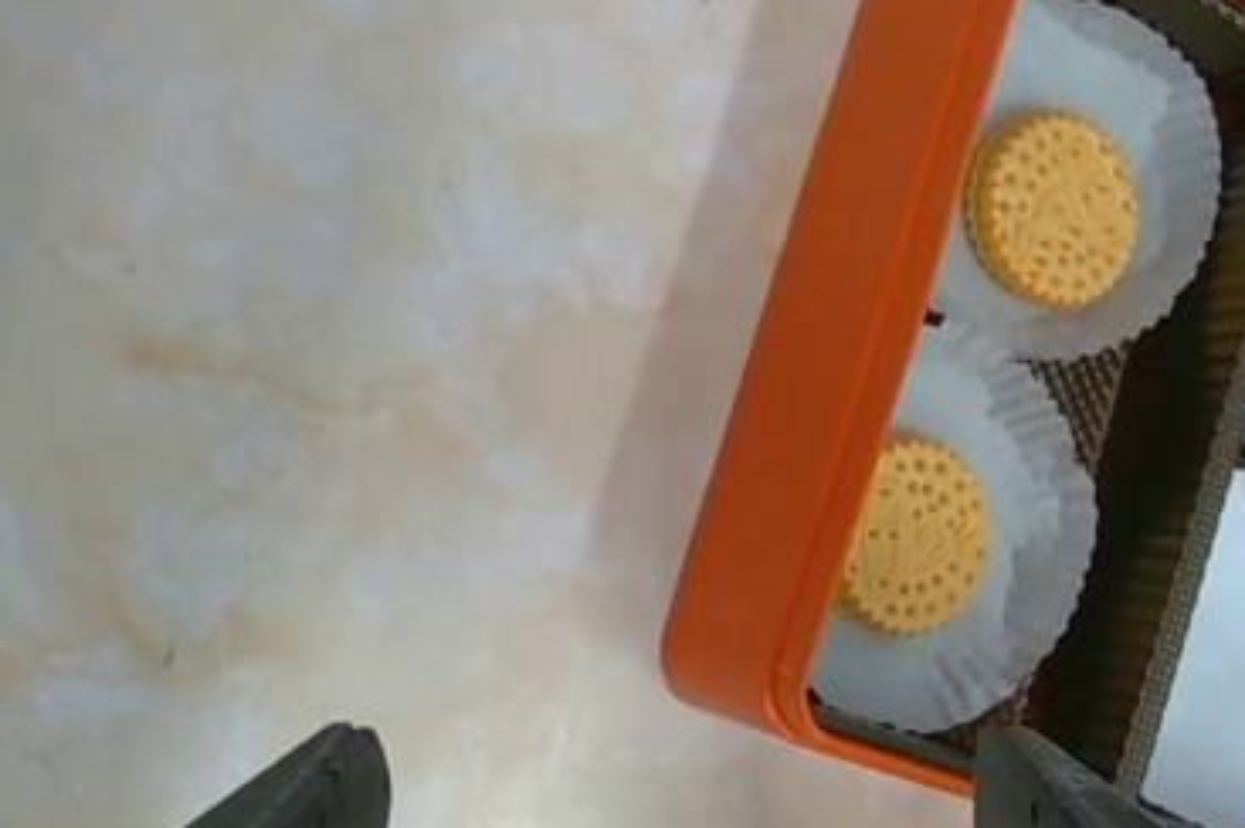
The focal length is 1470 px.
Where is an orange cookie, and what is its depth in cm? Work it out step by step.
Position in the image: (1046, 201)
Opposite edges: (1051, 113), (1051, 307)
Apparent size = 307 - 113 = 194 px
Physical size ~ 4.8 cm
Depth = focal length * physical size / apparent size = 1470 * 4.8 / 194 = 36.4 cm
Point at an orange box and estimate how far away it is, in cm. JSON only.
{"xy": [876, 212], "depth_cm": 31.7}
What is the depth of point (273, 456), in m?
0.303
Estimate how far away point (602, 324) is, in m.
0.333
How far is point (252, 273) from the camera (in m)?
0.298
